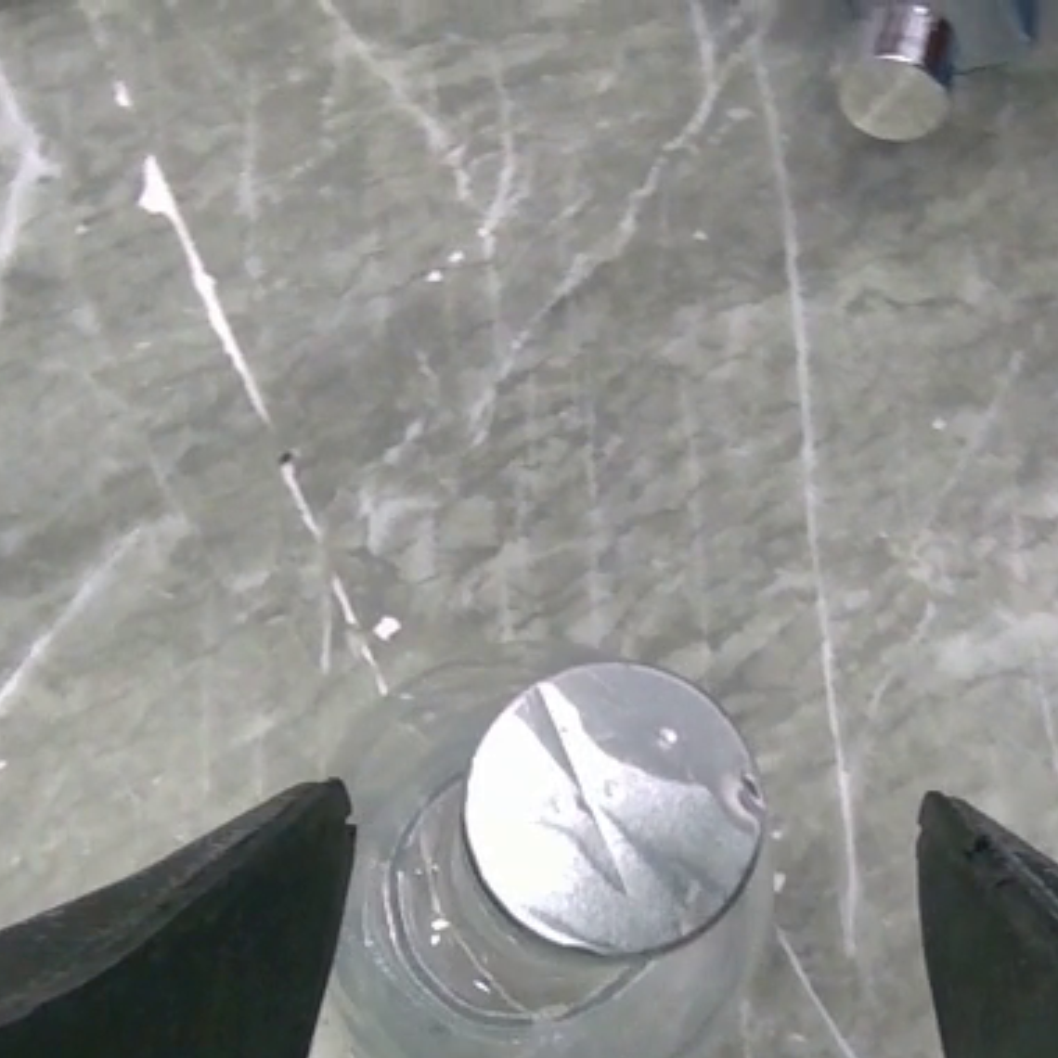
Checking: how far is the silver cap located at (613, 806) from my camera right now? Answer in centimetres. The distance between the lens and the silver cap located at (613, 806) is 12.8 centimetres.
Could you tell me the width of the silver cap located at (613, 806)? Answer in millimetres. To grasp the silver cap located at (613, 806), the gripper must open about 31 millimetres.
